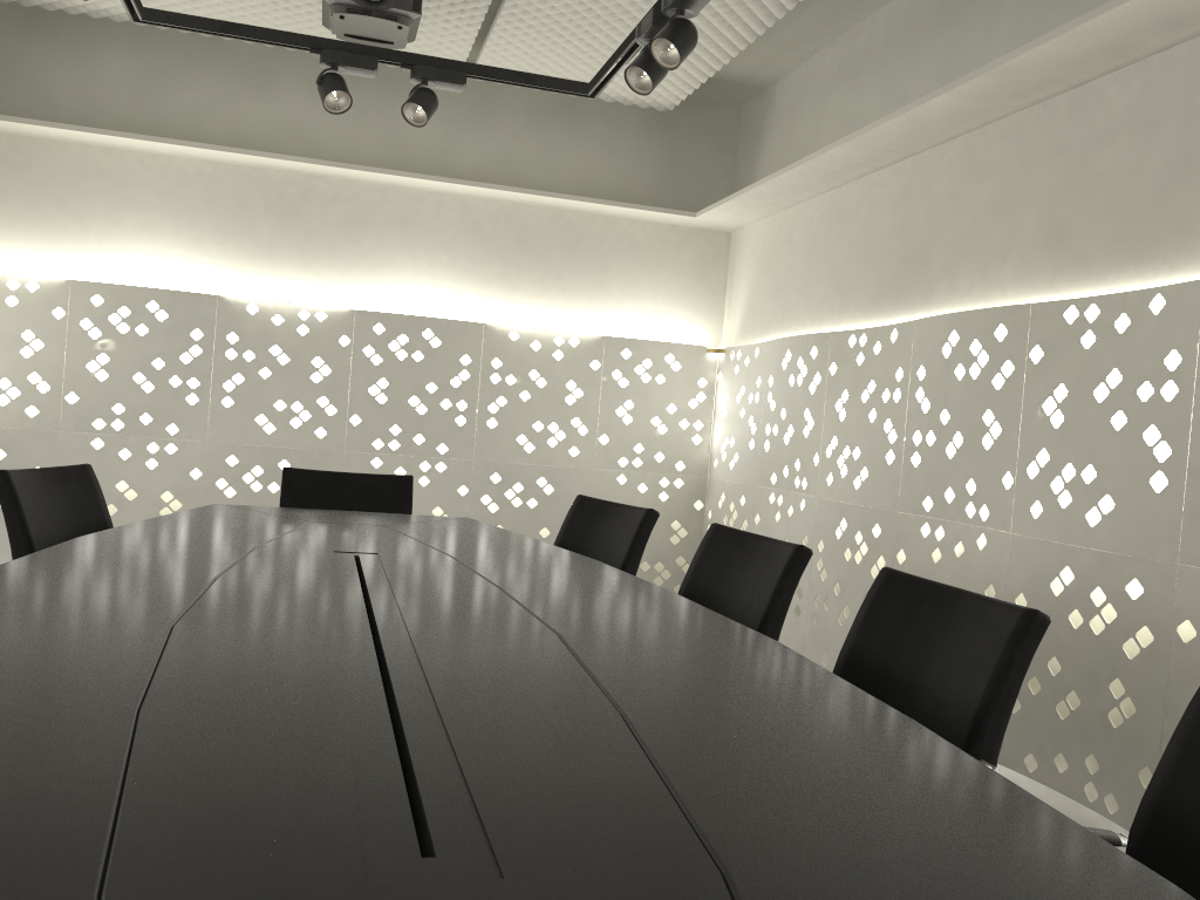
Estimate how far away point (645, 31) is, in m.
2.748
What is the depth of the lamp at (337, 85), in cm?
326.4
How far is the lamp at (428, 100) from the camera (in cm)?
334.8
